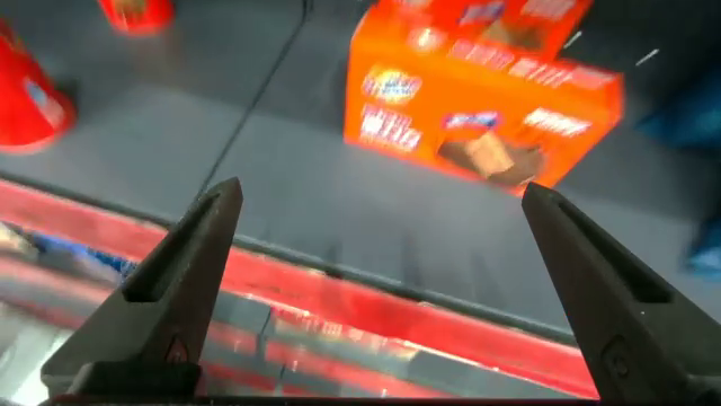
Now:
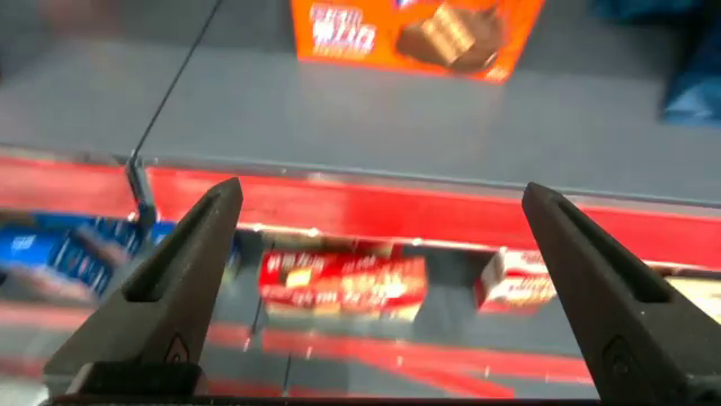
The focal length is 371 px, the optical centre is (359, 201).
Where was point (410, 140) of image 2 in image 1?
[433, 252]
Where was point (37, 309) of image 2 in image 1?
[71, 279]
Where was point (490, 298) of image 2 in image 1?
hidden
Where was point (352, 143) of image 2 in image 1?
[378, 246]
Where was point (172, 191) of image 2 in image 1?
hidden
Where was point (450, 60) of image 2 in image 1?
[487, 174]
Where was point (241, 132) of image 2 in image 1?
[280, 215]
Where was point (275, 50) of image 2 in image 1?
[324, 125]
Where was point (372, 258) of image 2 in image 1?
hidden
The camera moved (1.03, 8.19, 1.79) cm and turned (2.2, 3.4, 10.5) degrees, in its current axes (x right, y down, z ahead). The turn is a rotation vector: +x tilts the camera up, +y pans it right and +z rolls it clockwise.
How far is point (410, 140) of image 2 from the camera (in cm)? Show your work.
In image 1: (433, 252)
Lens distortion: small
With the camera's turn undone = (433, 252) rotated by (-2.2, -3.4, -10.5) degrees = (420, 254)
Shift in y = 254 - 140 = 114 px
Pixels from centre = 254 - 201 = 53 px
Depth = (focal length × move down - pixels from centre × move ahead) / shift = (371 × 8.19 - 53 × 1.79) / 114 = (3038.49 - 94.87) / 114 = 2943.62 / 114 = 25.8 cm
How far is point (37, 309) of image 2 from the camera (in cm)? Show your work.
In image 1: (71, 279)
Lens distortion: small
With the camera's turn undone = (71, 279) rotated by (-2.2, -3.4, -10.5) degrees = (52, 355)
Shift in y = 355 - 309 = 46 px
Pixels from centre = 355 - 201 = 154 px
Depth = (focal length × move down - pixels from centre × move ahead) / shift = (371 × 8.19 - 154 × 1.79) / 46 = (3038.49 - 275.66) / 46 = 2762.83 / 46 = 60.1 cm
